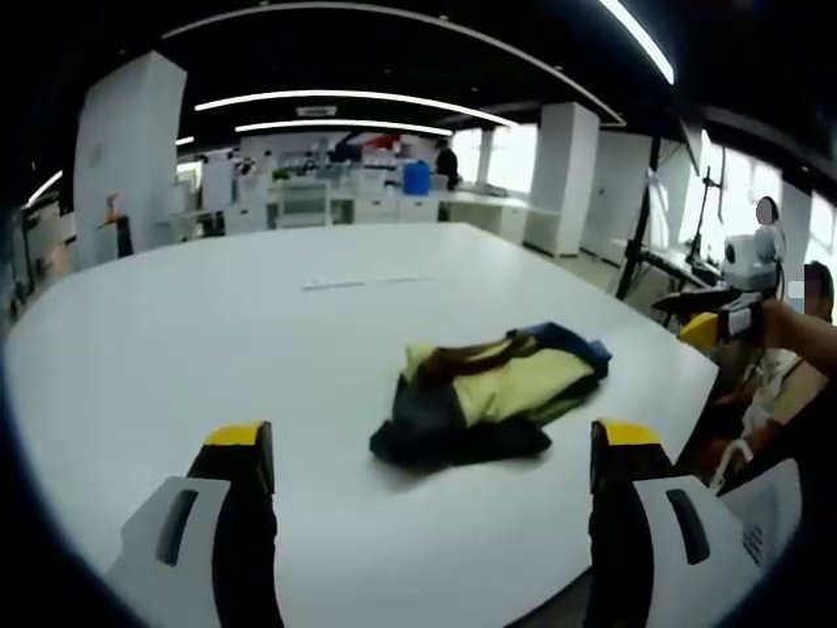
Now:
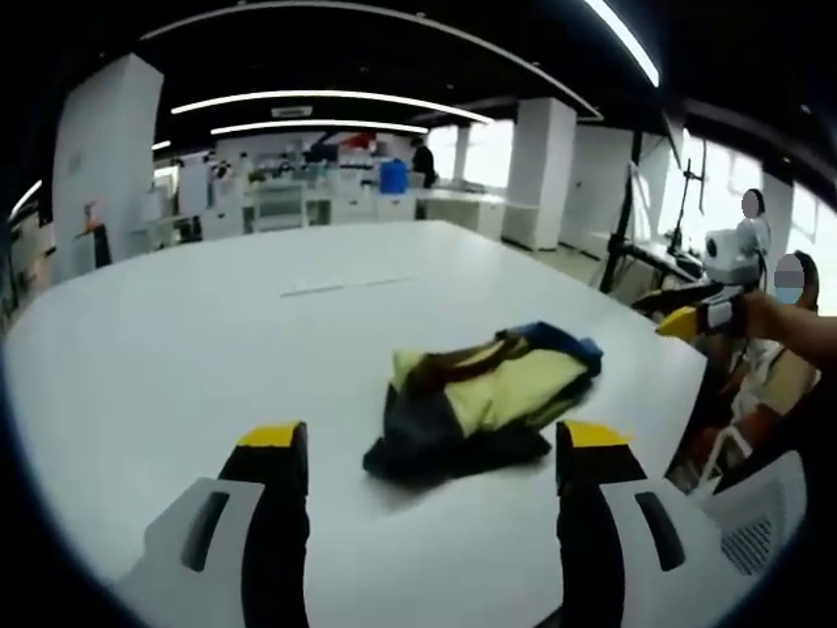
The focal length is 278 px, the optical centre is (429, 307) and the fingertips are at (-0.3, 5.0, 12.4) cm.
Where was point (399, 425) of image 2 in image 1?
[407, 412]
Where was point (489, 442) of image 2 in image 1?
[492, 434]
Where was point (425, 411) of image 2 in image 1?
[433, 401]
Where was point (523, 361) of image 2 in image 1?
[531, 360]
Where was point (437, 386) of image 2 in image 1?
[446, 378]
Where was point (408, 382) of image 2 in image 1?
[419, 373]
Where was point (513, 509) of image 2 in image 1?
[513, 500]
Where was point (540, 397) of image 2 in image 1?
[544, 394]
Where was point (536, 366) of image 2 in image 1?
[543, 365]
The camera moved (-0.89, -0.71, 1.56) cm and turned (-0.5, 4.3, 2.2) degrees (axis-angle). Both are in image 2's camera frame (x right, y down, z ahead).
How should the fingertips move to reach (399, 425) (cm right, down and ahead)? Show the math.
In image 1: (407, 412)
Lens distortion: too large to triangulate
Estimated depth ≈ 21.1 cm
Right of the camera ≈ -2.5 cm
Down from the camera ≈ 9.6 cm
Offset = (right, down, depth) − fingertips = (-2.5, 9.6, 21.1) − (-0.3, 5.0, 12.4) = (-2.2, 4.6, 8.7) cm
Would the fingertips close on that exact spot? no
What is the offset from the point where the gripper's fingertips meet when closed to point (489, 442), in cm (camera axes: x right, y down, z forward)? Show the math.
In image 1: (492, 434)
Lens distortion: too large to triangulate
Estimated depth ≈ 21.9 cm
Right of the camera ≈ 5.2 cm
Down from the camera ≈ 11.8 cm
Offset = (right, down, depth) − fingertips = (5.2, 11.8, 21.9) − (-0.3, 5.0, 12.4) = (5.5, 6.8, 9.5) cm
Would the fingertips close on that exact spot? no
